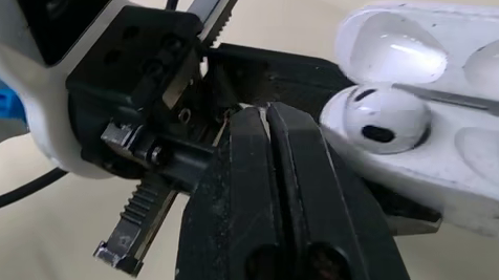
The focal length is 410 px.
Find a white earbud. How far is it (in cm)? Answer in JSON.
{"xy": [387, 121], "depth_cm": 8.2}
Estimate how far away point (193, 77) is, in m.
0.135
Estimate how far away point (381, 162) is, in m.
0.082
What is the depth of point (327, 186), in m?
0.067
